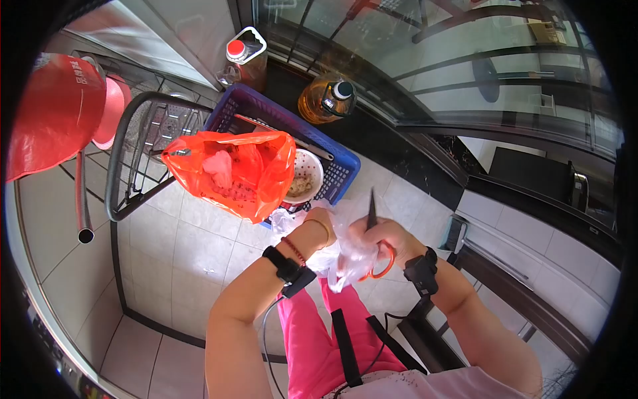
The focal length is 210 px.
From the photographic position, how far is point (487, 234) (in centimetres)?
98.5

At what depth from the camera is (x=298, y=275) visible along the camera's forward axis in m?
0.331

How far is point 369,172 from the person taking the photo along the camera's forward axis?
94.3cm

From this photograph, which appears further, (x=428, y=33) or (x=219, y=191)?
(x=428, y=33)

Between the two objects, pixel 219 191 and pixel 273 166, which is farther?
pixel 219 191

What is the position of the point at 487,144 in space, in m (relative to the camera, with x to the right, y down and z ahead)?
(1.257, -0.382, 1.092)

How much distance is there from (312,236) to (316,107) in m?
0.482

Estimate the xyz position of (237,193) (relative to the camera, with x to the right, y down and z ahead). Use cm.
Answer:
(-26.2, -0.7, 63.4)

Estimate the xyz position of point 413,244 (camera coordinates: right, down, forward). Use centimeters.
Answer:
(15.6, 7.9, 30.3)

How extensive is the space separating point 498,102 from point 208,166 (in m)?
1.952

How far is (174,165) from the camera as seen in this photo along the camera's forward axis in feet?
1.111

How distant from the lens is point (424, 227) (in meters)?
1.159

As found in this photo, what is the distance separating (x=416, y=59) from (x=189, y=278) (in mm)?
1654

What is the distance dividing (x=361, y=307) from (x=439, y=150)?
945mm

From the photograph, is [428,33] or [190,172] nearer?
[190,172]

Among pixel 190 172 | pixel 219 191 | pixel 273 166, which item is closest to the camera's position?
pixel 190 172

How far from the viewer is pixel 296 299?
55.6 cm

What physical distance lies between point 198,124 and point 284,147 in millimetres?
407

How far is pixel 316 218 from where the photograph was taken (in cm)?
37.1

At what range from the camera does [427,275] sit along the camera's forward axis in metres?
0.260

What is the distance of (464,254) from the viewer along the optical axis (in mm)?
1255

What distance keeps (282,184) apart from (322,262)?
20.9 centimetres

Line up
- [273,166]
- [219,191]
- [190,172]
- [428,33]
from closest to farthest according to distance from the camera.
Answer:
[190,172] → [273,166] → [219,191] → [428,33]
